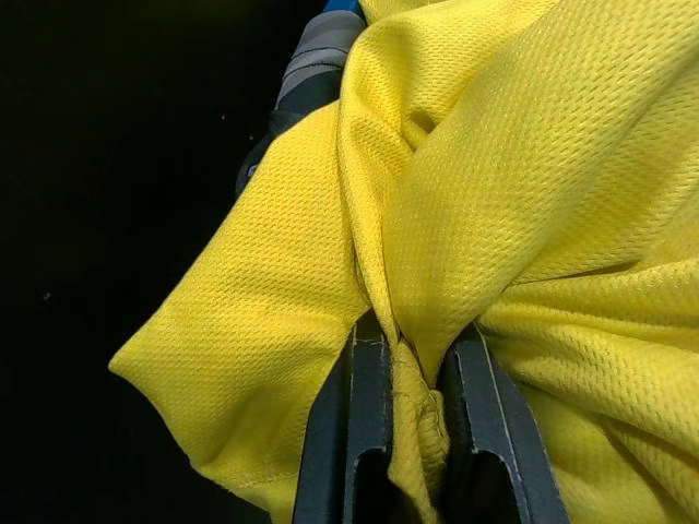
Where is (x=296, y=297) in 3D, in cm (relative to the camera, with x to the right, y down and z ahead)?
(-1.2, 0.8, 9.9)

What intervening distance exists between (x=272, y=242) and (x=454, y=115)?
46mm

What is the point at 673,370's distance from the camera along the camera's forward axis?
7.6 centimetres

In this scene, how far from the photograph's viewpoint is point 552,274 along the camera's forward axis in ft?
0.281

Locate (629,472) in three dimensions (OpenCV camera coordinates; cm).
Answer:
(5.0, 3.8, 8.0)

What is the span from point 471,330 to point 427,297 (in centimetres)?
1.2

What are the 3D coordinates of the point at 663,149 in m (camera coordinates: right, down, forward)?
(0.052, -0.019, 0.074)

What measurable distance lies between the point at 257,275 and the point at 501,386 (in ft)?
0.176

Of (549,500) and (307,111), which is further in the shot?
(307,111)

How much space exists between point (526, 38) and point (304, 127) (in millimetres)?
55

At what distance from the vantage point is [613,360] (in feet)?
0.252

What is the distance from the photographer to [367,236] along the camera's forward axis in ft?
0.311

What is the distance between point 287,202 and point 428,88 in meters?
0.040

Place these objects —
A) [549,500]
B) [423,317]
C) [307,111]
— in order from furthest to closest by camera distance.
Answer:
[307,111]
[423,317]
[549,500]

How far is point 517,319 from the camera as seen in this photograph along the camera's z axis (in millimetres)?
86

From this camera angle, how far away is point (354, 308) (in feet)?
0.325

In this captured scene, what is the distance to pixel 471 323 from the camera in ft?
0.284

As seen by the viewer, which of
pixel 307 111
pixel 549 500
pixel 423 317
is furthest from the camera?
pixel 307 111

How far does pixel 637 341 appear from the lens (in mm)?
82

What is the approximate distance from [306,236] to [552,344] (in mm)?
54

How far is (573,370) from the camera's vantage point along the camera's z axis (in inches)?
3.14

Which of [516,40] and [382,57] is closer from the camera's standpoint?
[516,40]

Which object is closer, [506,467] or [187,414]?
[506,467]
